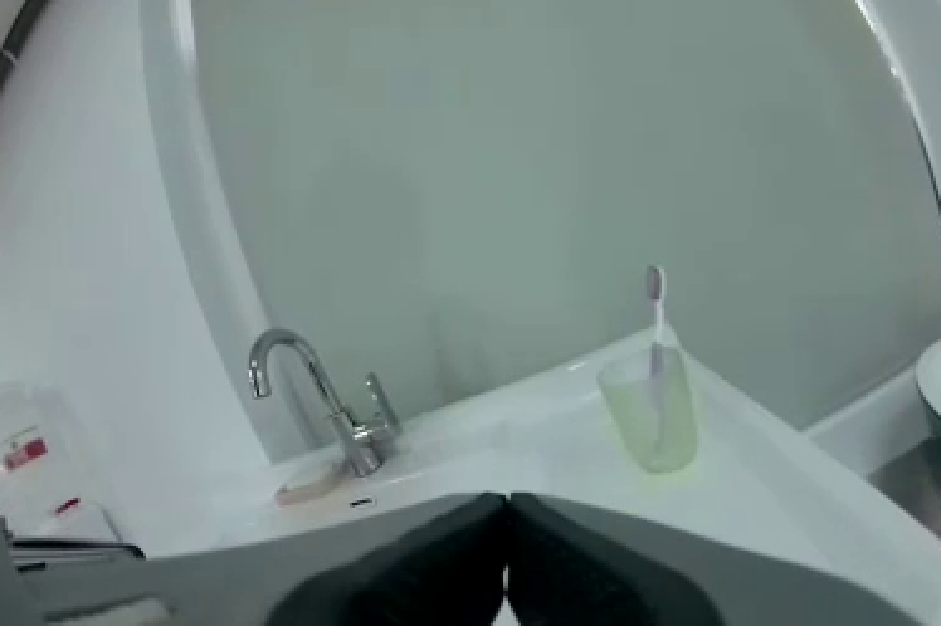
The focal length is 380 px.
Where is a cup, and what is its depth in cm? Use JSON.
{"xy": [655, 416], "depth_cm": 30.8}
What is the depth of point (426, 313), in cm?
72.0
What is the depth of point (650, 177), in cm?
64.4
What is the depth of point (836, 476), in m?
0.197
